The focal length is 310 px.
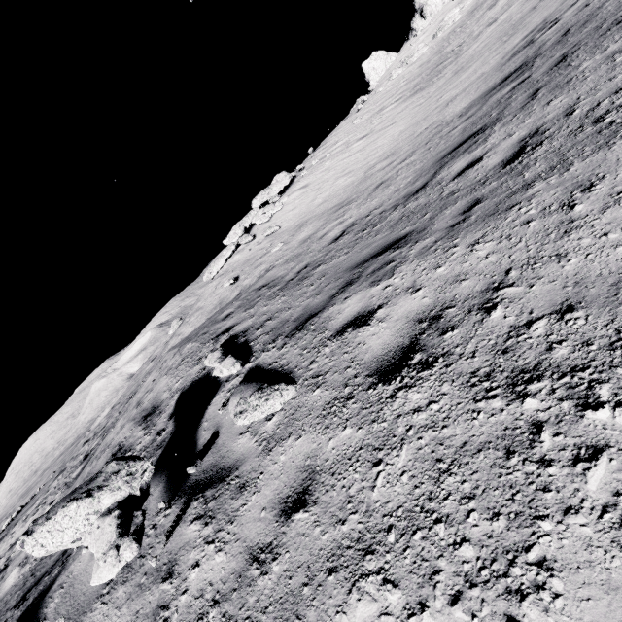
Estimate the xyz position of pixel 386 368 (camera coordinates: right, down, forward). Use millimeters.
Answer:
(677, 520, 2797)

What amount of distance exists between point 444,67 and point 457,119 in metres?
12.0

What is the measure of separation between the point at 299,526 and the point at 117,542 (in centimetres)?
174

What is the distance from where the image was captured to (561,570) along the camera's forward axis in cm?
124

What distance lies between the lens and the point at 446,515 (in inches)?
64.3

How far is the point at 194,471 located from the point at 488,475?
2700 mm

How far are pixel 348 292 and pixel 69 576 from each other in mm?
4682

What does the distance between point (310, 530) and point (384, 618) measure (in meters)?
0.68

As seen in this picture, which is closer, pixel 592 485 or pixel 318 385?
pixel 592 485

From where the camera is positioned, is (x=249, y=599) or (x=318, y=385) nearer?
(x=249, y=599)

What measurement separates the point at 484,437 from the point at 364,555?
0.95 m

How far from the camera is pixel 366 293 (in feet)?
13.5

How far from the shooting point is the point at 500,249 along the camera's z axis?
9.93 feet

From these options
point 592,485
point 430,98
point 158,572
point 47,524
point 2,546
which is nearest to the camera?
point 592,485

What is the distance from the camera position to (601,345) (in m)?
1.80

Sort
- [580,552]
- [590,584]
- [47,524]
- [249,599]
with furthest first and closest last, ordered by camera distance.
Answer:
[47,524]
[249,599]
[580,552]
[590,584]

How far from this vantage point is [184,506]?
3098 mm

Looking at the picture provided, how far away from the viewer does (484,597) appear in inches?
51.9

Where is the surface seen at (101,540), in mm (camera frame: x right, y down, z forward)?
(-1841, 2021, 2734)

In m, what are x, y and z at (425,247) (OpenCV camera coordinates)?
(1.51, -0.84, 4.12)

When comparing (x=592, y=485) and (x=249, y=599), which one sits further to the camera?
(x=249, y=599)

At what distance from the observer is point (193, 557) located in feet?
8.22

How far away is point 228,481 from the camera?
2963 mm
